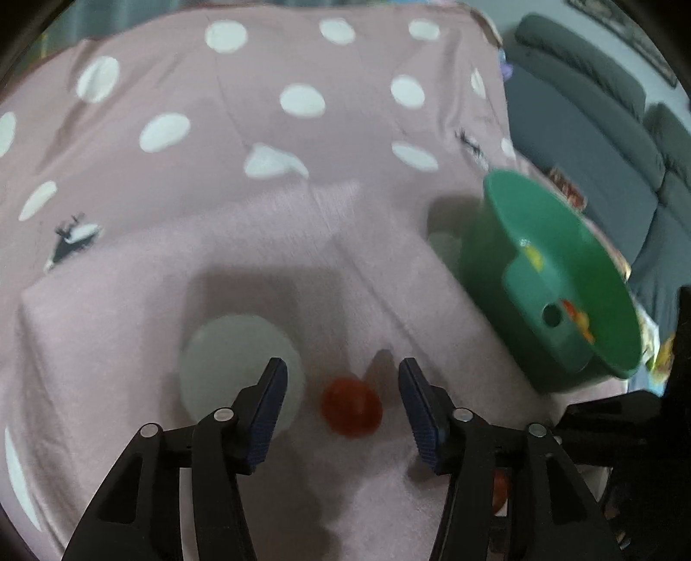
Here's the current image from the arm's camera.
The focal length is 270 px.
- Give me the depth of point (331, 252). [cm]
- 17.2 centimetres
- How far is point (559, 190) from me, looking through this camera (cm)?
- 44.2 centimetres
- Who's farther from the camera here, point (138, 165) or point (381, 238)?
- point (138, 165)
